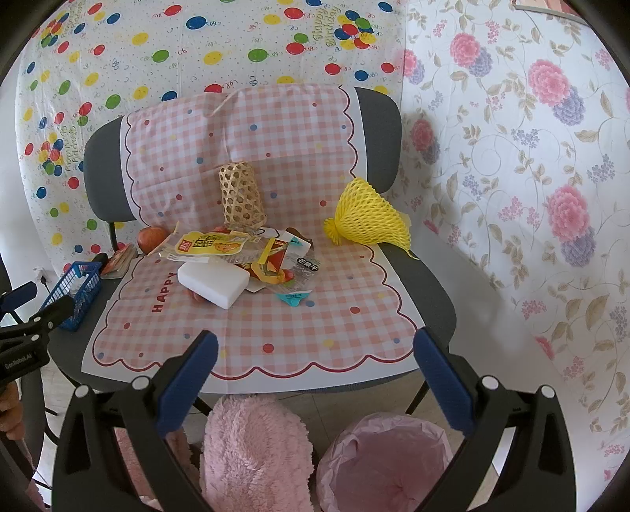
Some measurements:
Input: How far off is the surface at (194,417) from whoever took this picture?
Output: Around 609 mm
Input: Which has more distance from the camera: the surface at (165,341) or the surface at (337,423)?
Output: The surface at (337,423)
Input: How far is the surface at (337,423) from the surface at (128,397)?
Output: Around 717 mm
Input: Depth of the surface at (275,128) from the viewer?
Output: Around 450 mm
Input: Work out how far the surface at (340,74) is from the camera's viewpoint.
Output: Around 545 mm
